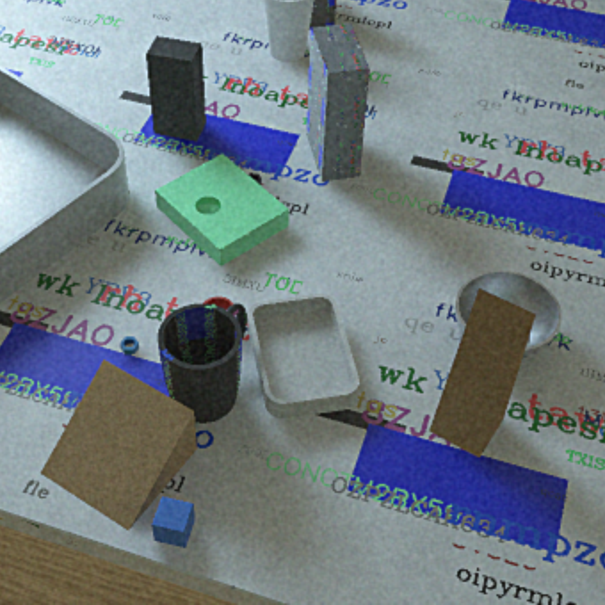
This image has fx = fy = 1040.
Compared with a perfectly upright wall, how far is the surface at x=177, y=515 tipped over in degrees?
89 degrees
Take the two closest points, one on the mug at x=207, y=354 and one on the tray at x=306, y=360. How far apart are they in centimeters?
1 cm
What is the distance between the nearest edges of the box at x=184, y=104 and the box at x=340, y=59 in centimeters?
12 cm
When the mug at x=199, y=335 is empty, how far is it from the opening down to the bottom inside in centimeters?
9 cm
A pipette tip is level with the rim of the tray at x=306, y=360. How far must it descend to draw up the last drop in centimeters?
2 cm
